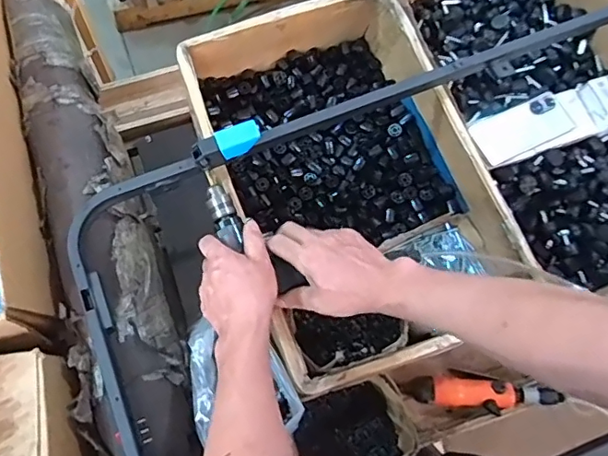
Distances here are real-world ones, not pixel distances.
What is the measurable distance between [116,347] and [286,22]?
0.526 meters

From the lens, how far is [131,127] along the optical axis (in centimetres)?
88.1

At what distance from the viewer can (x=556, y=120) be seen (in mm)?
878

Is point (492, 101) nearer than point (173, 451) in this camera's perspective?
No

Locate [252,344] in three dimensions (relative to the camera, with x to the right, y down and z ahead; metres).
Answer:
(-0.053, 0.117, 0.538)

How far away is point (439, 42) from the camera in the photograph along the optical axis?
0.927 meters

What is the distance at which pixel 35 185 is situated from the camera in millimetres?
684

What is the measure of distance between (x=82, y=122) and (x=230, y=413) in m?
0.446

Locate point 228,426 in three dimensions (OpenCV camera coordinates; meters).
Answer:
(-0.070, 0.179, 0.484)

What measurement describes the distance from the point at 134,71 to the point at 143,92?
0.823 m

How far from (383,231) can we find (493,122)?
25.0 cm

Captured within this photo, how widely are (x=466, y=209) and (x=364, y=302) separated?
0.313 m

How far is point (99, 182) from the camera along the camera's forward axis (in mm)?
668

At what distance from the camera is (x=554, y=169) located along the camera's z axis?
0.877m

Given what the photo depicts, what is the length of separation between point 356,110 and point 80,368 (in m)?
0.480

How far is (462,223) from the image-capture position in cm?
82.3

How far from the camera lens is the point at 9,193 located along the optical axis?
62.3 cm

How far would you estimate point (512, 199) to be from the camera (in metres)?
0.870

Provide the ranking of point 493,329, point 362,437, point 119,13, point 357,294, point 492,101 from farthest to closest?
point 119,13
point 492,101
point 362,437
point 357,294
point 493,329

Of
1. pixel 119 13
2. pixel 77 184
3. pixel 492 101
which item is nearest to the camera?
pixel 77 184

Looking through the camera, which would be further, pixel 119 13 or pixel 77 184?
pixel 119 13

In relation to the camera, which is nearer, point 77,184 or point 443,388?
point 77,184

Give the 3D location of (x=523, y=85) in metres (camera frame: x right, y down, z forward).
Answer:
(0.364, -0.241, 0.932)
